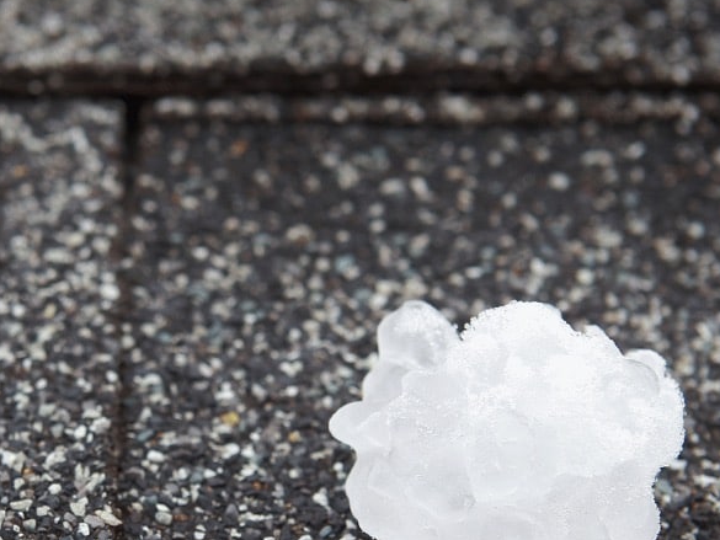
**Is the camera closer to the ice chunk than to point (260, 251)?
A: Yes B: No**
A: Yes

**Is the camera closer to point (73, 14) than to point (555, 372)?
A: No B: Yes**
A: No

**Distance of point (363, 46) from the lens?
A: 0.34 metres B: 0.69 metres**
A: 0.34 metres

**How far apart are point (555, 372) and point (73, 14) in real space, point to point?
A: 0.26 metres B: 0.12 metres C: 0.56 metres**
B: 0.12 metres

